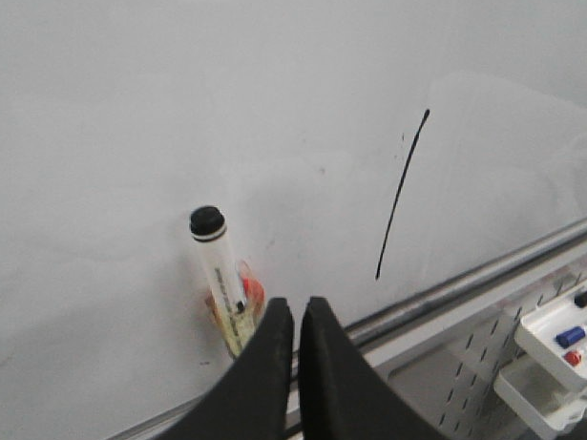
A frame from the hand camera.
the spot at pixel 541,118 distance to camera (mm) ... 327
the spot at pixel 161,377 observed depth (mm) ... 254
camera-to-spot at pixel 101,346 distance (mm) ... 220
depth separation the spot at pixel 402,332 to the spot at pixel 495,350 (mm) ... 156
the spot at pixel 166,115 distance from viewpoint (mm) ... 178
